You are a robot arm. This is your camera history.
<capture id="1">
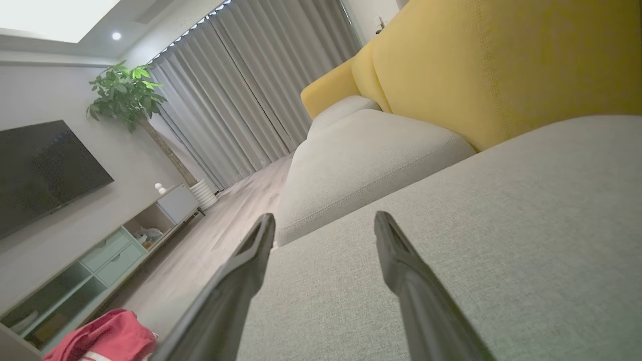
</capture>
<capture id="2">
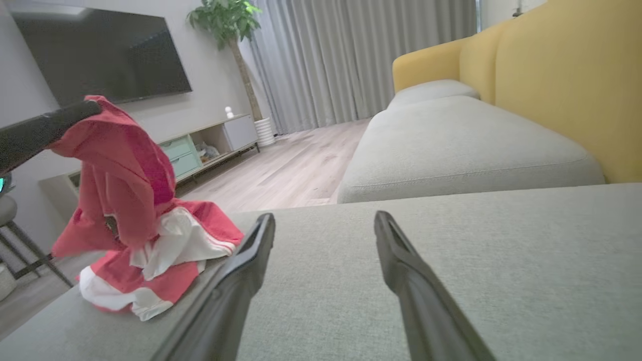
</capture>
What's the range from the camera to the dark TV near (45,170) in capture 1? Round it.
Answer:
1.9 m
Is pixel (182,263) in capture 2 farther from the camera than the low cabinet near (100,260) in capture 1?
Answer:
no
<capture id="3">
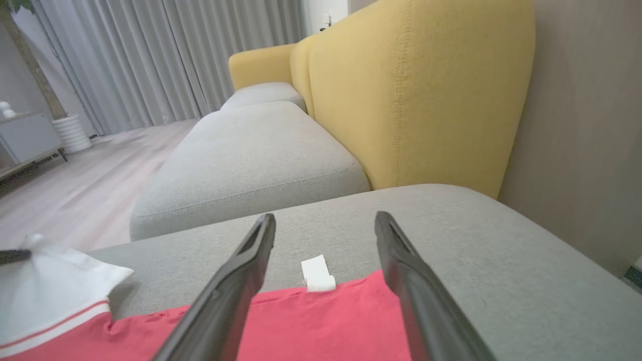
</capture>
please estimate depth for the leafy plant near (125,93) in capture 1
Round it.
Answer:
2.7 m
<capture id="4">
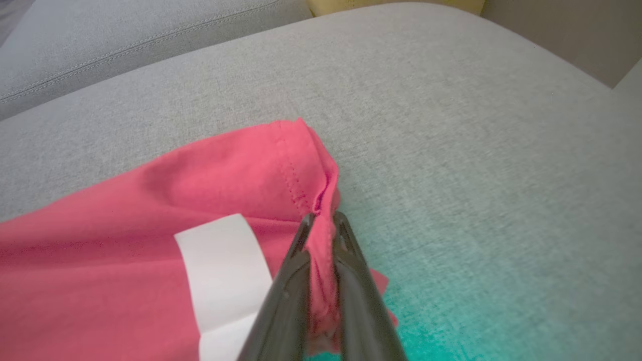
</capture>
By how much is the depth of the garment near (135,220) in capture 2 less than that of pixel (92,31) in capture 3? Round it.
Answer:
2.4 m
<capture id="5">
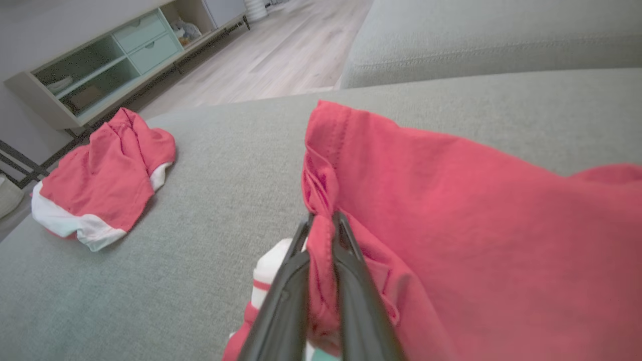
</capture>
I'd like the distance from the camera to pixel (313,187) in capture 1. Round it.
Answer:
0.7 m
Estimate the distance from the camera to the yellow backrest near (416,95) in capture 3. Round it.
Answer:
0.4 m
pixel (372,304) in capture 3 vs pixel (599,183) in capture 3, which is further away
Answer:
pixel (599,183) in capture 3
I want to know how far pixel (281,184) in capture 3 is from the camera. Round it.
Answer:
0.5 m
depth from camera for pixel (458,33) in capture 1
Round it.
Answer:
0.5 m
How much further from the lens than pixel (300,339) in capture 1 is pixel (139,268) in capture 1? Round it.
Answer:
2.2 m
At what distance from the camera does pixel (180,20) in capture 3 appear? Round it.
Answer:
2.8 m
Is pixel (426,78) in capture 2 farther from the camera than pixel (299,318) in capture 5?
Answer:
yes
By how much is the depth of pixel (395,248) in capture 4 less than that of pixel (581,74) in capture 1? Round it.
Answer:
0.3 m
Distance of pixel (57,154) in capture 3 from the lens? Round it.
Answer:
2.4 m
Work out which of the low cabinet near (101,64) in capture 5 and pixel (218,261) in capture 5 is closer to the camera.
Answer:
pixel (218,261) in capture 5
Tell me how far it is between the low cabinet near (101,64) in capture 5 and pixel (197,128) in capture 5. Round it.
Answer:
2.0 m
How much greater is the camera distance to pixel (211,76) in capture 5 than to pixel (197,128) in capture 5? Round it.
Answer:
1.5 m
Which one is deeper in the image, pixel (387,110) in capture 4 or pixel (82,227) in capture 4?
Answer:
pixel (387,110) in capture 4
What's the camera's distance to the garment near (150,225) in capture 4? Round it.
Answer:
0.1 m
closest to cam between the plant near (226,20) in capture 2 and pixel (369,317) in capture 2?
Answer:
pixel (369,317) in capture 2
